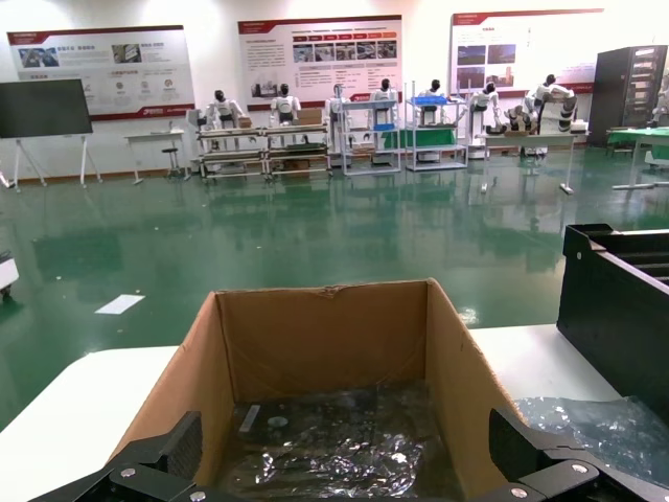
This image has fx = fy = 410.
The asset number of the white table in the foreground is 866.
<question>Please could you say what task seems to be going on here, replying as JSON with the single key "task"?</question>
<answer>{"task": "handling items in an open cardboard box with a two-armed gripper setup"}</answer>
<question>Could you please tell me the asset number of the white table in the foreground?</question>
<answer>The white table's asset number is 866.</answer>
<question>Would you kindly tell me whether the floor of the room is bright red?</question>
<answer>No, it isn't.</answer>
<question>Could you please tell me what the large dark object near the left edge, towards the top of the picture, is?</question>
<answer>It is a black display screen on a white stand.</answer>
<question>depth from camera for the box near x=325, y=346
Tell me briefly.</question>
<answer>Around 0.47 m.</answer>
